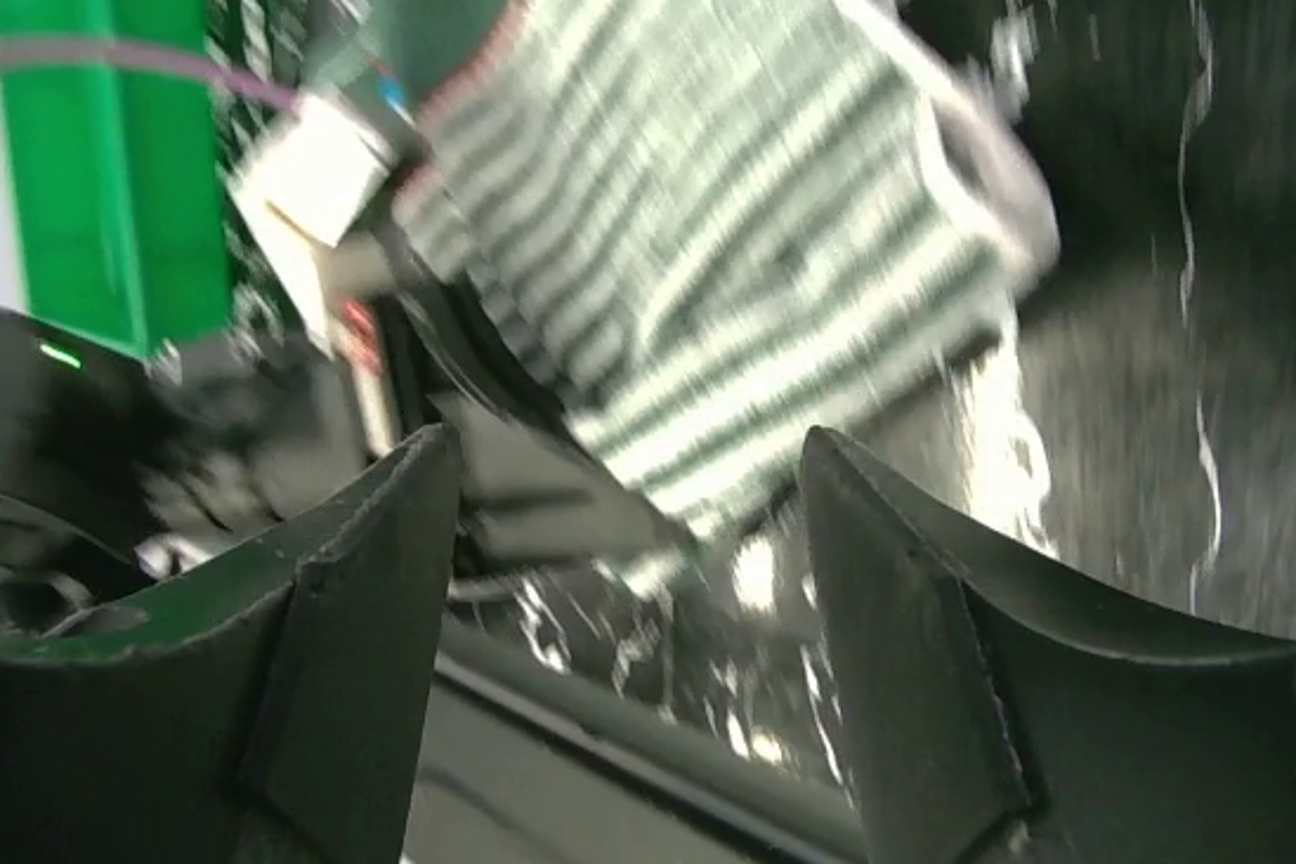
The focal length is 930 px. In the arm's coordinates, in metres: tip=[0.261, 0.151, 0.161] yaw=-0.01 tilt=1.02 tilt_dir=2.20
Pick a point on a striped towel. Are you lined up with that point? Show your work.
Striped towel: pixel (721, 201)
Spot straight below the gripper: (1003, 352)
Offset right in the image ≈ -0.080 m
Offset up in the image ≈ 0.041 m
Image right, in the arm's axes = (cos(yaw), sin(yaw)) = (cos(-0.01), sin(-0.01)) = (1.000, -0.010)
Image up, in the arm's axes = (-sin(yaw), cos(yaw)) = (0.010, 1.000)
Move = offset right × image right + offset up × image up = -0.080 × (1.000, -0.010) + 0.041 × (0.010, 1.000) = (-0.080, 0.042) m
Goal = tip + move = (0.261, 0.151) + (-0.080, 0.042) = (0.181, 0.193) m
Distance to move = √((-0.080)² + 0.042²) = 0.090 m
Lined up (within 0.02 m)? 0.090 ≥ 0.02, so no
